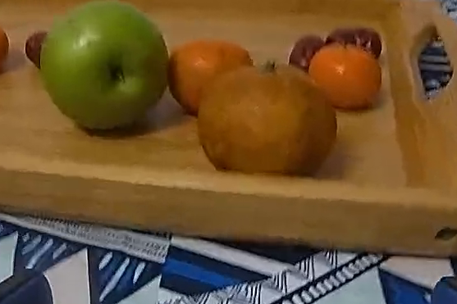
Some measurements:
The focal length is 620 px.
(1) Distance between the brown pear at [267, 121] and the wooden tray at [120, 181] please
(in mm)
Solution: Around 55 mm
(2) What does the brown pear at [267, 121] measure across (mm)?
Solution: Around 52 mm
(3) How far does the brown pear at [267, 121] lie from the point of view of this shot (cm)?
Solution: Around 21.2 cm
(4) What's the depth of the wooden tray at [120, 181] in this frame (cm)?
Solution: Around 20.9 cm
